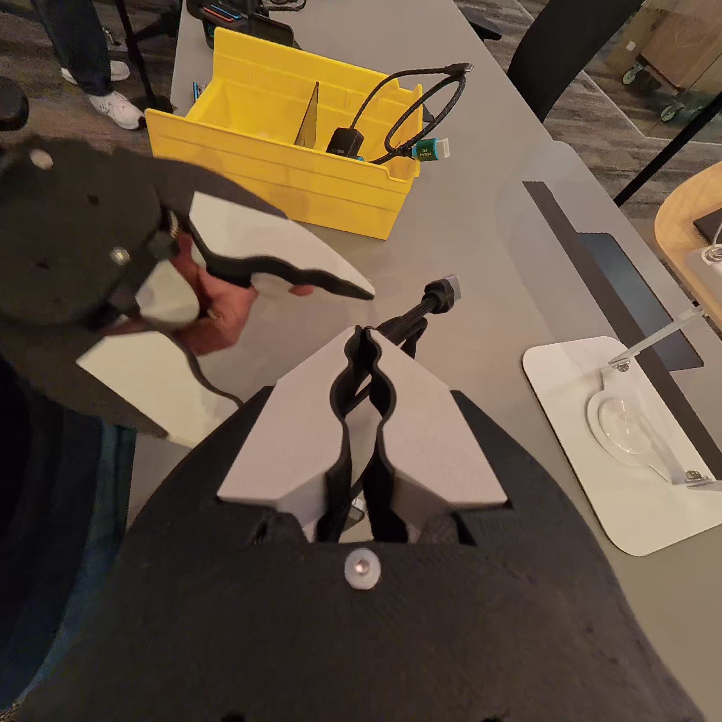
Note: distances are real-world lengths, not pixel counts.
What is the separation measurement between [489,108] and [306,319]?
2.246 ft

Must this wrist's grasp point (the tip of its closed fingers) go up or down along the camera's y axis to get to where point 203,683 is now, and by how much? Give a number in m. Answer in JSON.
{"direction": "down", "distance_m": 0.056}

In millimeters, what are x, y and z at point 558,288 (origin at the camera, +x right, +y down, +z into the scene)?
(286, -105, 439)

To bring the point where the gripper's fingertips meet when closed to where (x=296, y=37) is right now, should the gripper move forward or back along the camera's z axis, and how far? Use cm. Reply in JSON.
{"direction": "forward", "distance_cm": 50.9}

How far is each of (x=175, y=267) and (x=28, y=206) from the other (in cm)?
5.4

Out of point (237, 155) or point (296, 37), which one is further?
point (296, 37)

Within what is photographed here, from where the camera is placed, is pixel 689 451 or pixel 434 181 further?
pixel 434 181

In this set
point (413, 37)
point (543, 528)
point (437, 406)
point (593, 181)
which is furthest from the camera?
point (413, 37)

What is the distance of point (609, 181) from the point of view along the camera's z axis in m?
2.006

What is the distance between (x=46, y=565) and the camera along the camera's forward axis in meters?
0.231

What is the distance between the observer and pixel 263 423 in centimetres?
8.2

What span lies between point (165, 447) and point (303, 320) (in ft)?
0.587

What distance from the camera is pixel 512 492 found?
0.066m

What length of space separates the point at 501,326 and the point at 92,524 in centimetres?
46.4

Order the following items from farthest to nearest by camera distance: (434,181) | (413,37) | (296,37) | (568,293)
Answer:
1. (413,37)
2. (296,37)
3. (434,181)
4. (568,293)

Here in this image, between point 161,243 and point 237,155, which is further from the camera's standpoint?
point 237,155

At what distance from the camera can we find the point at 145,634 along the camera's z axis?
0.043 meters

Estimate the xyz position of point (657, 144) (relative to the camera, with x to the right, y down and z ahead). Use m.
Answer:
(2.331, -1.699, 2.378)

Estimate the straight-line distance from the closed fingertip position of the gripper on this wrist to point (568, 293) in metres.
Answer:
0.421

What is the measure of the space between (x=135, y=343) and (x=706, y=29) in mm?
4152

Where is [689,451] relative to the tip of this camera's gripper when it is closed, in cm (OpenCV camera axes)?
(37.7, 11.8, 19.5)

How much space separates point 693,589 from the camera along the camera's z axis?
0.285m

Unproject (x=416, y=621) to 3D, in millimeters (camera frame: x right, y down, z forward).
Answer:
(8, 38, 44)

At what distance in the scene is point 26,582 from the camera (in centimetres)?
22.3

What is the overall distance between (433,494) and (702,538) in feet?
1.440

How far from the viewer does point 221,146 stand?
0.322 metres

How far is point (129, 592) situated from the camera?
0.050m
